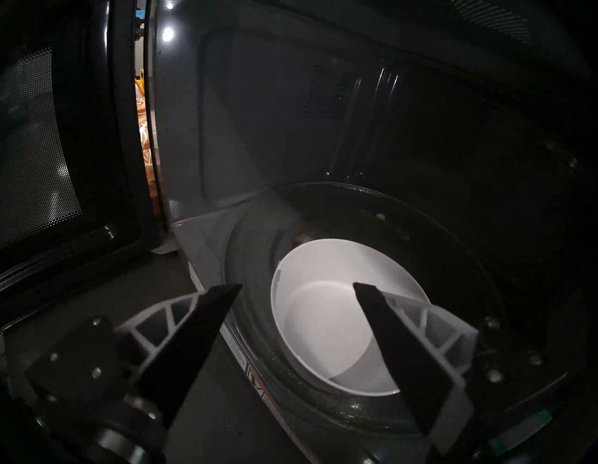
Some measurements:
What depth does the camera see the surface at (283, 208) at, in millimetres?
305 millimetres
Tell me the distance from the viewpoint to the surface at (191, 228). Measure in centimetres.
25.3 centimetres
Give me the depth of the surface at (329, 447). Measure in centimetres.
12.5 centimetres
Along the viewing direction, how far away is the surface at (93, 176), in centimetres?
17.4 centimetres
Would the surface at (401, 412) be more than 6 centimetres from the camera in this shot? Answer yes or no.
yes
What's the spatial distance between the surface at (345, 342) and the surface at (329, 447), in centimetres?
7.7 centimetres
